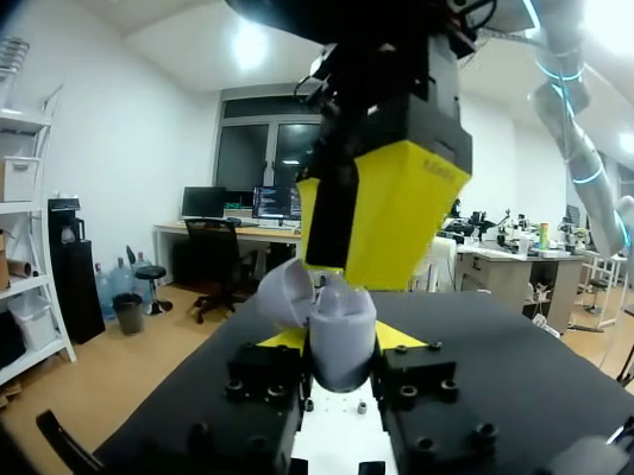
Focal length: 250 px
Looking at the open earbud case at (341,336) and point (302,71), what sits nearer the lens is the open earbud case at (341,336).
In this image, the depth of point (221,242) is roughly 5.9 ft.
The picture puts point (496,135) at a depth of 7.4 ft.
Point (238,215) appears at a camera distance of 9.6 ft.
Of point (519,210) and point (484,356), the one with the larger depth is point (519,210).
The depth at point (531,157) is 7.2 ft.
